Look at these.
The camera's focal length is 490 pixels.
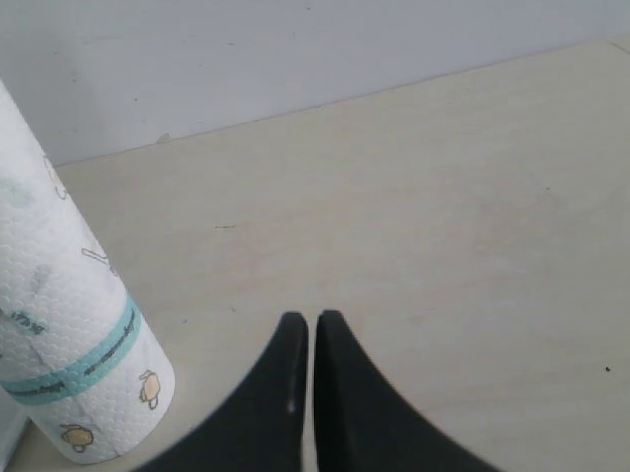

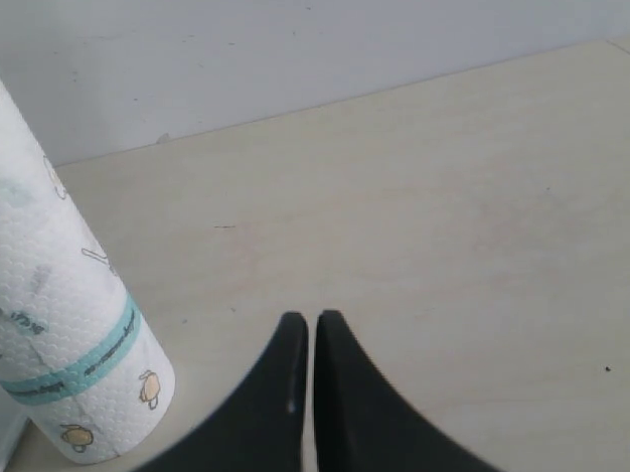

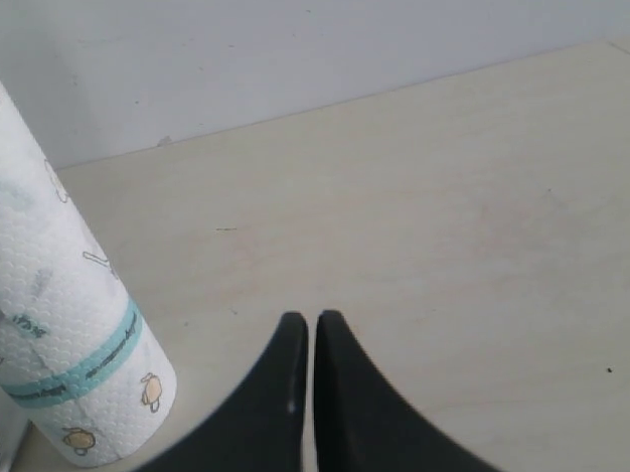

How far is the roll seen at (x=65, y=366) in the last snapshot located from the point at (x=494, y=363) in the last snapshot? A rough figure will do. It's about 24 cm.
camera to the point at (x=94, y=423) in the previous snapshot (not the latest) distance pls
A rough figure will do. The camera is 29 cm from the point at (x=94, y=423) in the previous snapshot (not the latest).
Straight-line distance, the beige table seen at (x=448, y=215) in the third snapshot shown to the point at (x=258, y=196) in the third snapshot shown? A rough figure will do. I'd say 20 cm.
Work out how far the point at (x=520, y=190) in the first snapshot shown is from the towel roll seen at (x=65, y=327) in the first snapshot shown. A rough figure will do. That's roughly 36 cm.
